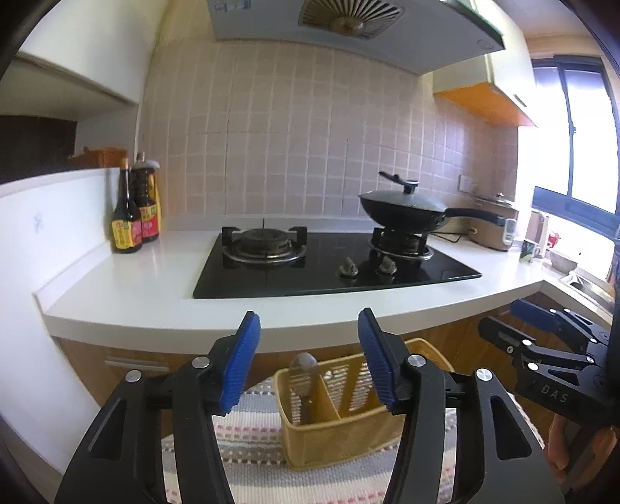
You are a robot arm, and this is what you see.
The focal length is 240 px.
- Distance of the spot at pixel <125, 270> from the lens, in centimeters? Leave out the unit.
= 44.4
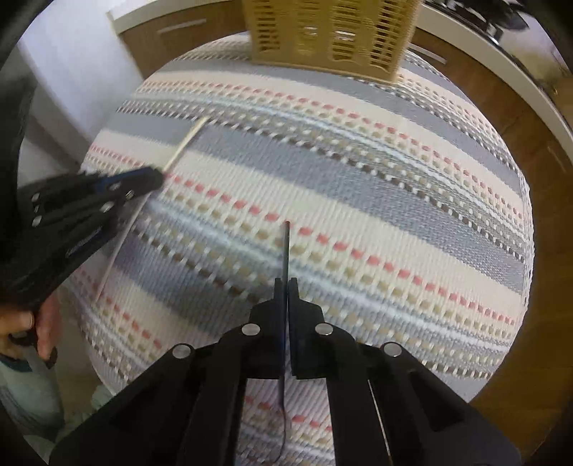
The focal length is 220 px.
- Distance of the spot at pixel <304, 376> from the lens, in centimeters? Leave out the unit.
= 6.7
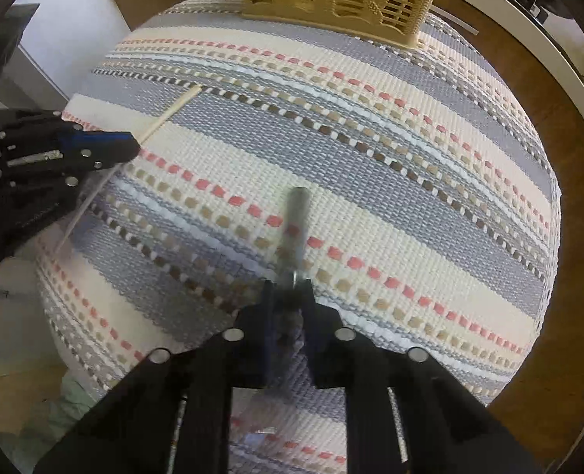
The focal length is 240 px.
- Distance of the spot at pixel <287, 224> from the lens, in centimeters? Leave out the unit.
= 12.2
